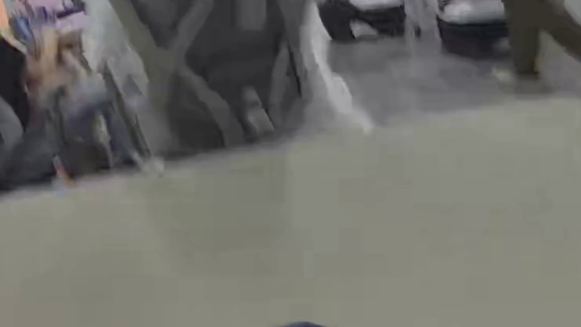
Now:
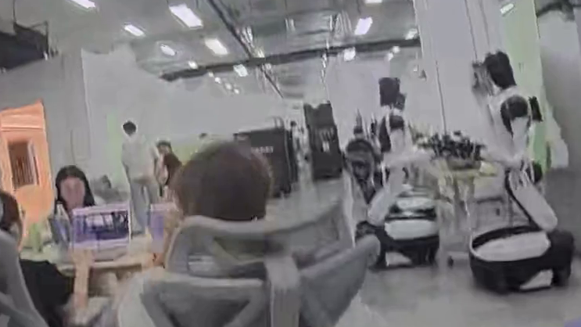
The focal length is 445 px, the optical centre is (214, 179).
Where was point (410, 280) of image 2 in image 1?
[379, 48]
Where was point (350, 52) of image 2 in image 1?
out of view
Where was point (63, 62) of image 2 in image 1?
out of view
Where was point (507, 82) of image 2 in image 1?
out of view
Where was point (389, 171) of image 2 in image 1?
out of view
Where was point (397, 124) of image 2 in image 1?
out of view
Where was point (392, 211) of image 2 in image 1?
out of view
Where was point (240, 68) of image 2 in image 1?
out of view
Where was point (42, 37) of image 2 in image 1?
out of view
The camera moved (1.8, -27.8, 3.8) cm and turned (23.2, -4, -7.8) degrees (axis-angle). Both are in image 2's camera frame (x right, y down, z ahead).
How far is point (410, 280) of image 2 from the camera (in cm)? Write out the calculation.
Same point in image 1: (379, 48)
Lens distortion: too large to triangulate
Depth ≈ 308.0 cm
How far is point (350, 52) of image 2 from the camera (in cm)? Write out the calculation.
Same point in image 1: out of view, so can't triangulate
Depth ≈ 720.4 cm
